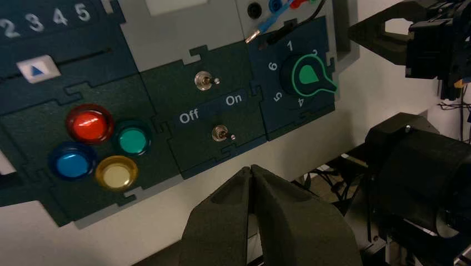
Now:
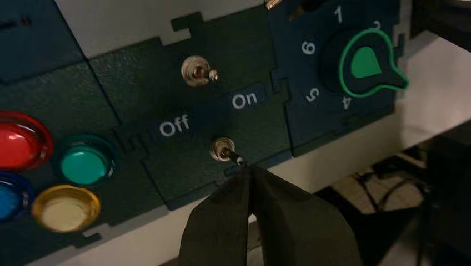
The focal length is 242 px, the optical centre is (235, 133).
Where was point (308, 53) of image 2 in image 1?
[272, 69]
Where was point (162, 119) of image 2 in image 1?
[181, 111]
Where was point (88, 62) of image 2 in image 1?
[140, 74]
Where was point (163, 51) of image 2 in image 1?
[184, 68]
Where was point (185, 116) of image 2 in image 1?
[196, 109]
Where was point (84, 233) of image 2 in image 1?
[125, 193]
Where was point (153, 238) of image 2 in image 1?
[159, 222]
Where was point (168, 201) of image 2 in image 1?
[183, 172]
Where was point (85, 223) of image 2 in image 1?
[129, 184]
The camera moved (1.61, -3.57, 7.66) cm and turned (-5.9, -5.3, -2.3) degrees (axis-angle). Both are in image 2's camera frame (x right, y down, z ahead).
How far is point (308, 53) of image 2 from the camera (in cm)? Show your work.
In image 1: (272, 69)
Lens distortion: small
Corrected for the turn = (272, 69) rotated by (5.9, 5.3, 2.3) degrees = (300, 42)
Parallax in y = 42 - 53 = -11 px
Pixels from centre = 42 - 133 = -91 px
Depth = (focal length * move down - pixels from centre * move ahead) / parallax = (242 * (-3.57) - (-91) * 7.66) / (-11) = (-863.94 - (-697.06)) / (-11) = -166.88 / (-11) = 15.2 cm
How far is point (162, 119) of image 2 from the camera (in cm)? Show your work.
In image 1: (181, 111)
Lens distortion: small
Corrected for the turn = (181, 111) rotated by (5.9, 5.3, 2.3) degrees = (205, 84)
Parallax in x = 205 - 162 = 43 px
Pixels from centre = 205 - 235 = -30 px
Depth = (focal length * move right - pixels from centre * move ahead) / parallax = (242 * 1.61 - (-30) * 7.66) / 43 = (389.62 - (-229.8)) / 43 = 619.42 / 43 = 14.4 cm
